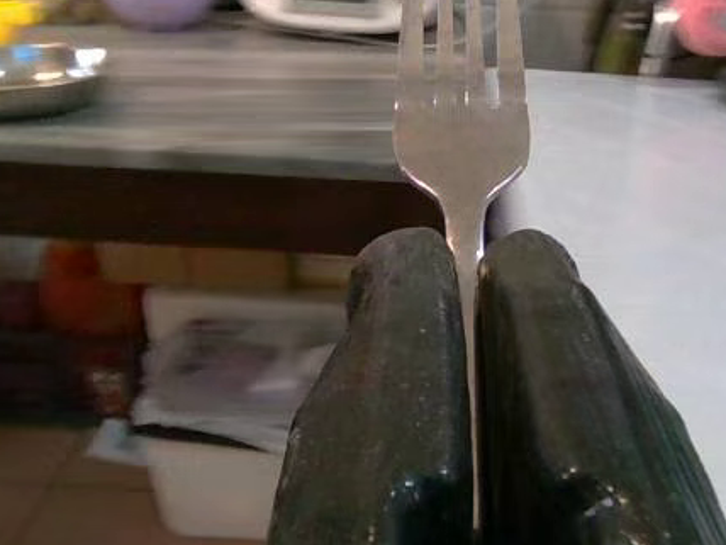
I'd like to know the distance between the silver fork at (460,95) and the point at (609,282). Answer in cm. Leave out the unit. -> 22.8
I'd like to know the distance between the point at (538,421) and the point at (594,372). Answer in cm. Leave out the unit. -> 0.8
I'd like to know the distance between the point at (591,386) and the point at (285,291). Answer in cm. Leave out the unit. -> 105.4
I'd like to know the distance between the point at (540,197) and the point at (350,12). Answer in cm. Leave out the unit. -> 48.5
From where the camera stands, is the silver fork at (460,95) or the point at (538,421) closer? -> point at (538,421)
